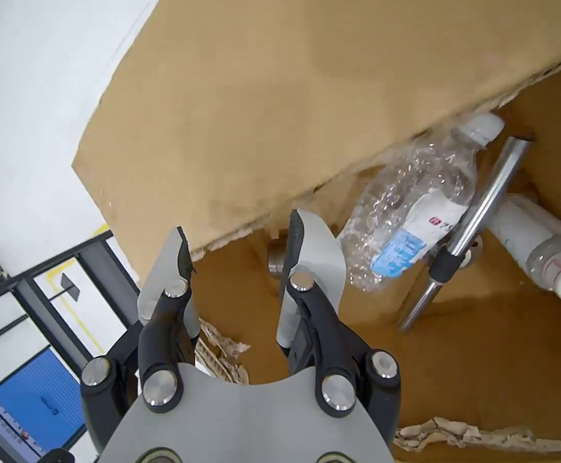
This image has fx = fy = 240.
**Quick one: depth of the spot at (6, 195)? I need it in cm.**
197.8 cm

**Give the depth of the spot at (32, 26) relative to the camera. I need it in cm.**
106.7 cm

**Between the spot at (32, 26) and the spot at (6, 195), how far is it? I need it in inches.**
69.0 in

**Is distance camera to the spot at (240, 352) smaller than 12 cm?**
No

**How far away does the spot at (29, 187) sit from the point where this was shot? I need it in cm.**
179.7 cm

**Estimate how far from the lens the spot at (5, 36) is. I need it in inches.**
45.7 in

